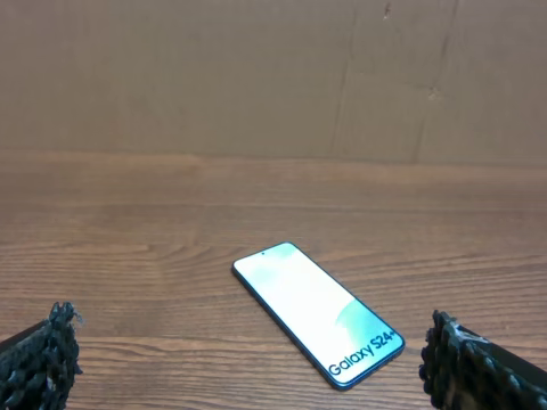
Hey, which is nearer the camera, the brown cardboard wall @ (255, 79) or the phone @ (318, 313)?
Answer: The phone.
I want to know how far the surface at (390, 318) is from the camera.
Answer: 330 millimetres.
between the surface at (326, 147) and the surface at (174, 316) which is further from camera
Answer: The surface at (326, 147).
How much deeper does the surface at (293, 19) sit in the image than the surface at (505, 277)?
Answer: 137 millimetres.
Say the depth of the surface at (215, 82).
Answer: 563 millimetres.
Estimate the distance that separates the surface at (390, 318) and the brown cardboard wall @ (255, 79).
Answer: 397 millimetres.
